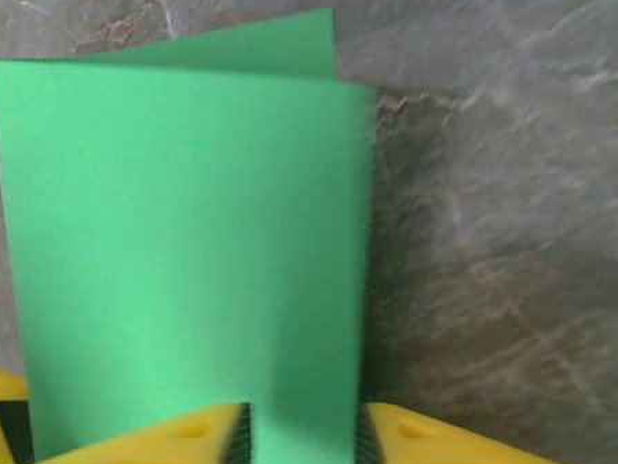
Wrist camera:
the marble tabletop at (547, 284) distance from viewpoint (centimetres) ... 7.5
distance from camera to point (401, 399) (centimetres) ... 9.3
d(the marble tabletop at (547, 284), point (320, 124)) (centimetres) ... 4.0
farther from camera (point (452, 170) vs point (33, 222)) ... point (33, 222)
point (33, 222) / point (21, 65) distance (centimetres) ... 3.5
point (21, 65) camera range (centimetres) ... 11.4
measured depth of point (320, 124) (centimetres) ... 8.4
